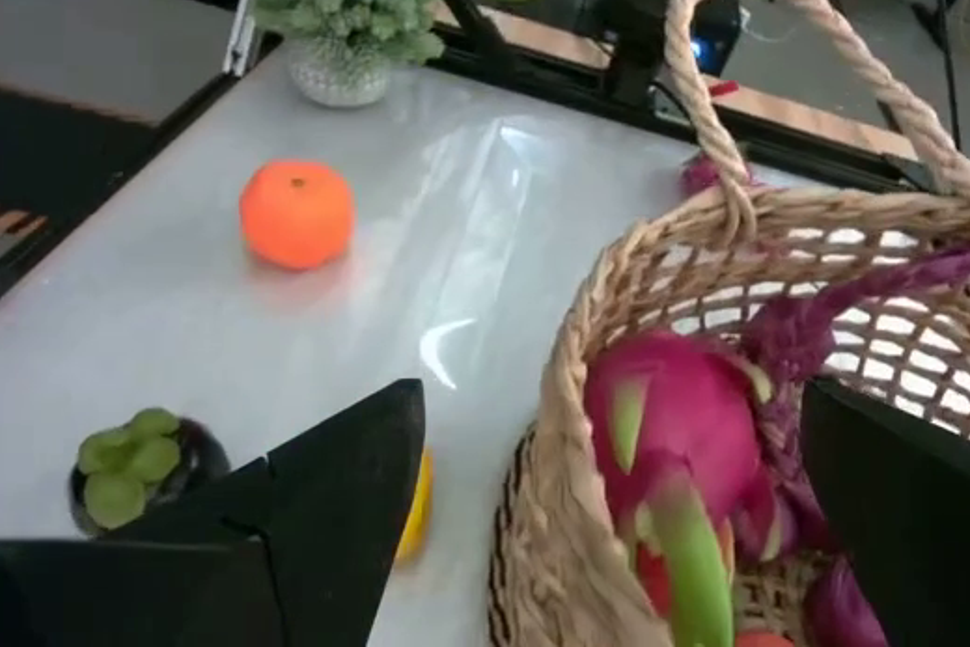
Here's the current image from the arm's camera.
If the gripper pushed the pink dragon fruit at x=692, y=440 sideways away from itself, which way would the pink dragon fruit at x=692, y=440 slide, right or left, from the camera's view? Right
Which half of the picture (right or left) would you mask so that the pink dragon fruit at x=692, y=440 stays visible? Left
